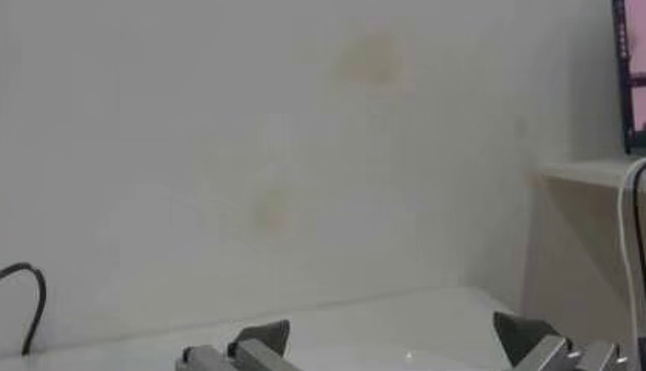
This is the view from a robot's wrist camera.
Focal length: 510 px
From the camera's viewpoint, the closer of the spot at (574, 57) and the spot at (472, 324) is the spot at (472, 324).
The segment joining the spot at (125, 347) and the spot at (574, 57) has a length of 73.7 cm.
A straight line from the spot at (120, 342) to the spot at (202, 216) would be 18.5 cm long.
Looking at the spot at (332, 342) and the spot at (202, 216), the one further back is the spot at (202, 216).
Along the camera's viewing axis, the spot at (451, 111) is 71.3 cm out.
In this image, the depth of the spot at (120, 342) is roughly 64.8 cm.
